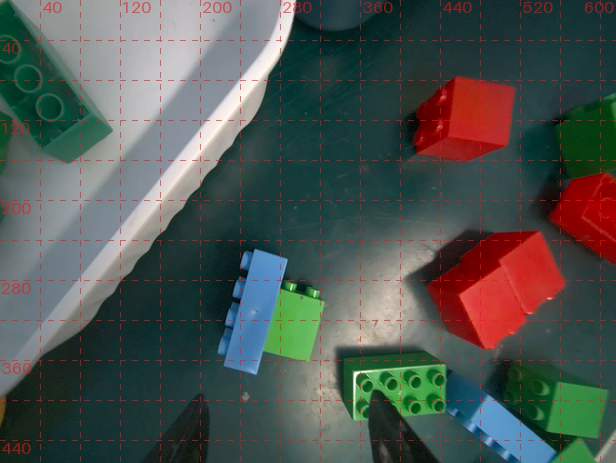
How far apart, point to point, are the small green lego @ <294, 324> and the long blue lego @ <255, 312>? 1.2 inches
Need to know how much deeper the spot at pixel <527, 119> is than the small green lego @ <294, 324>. 1.9 inches
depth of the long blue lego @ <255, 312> 5.5 inches
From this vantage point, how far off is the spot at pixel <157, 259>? 6.2 inches
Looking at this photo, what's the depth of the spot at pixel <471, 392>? 6.9 inches
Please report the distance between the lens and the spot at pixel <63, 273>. 5.7 inches
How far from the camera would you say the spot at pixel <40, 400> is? 5.6 inches
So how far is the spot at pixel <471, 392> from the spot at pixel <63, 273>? 10.7 inches
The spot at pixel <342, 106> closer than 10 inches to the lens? yes
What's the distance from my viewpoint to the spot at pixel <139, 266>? 6.1 inches
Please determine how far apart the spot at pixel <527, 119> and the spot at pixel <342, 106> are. 5.4 inches
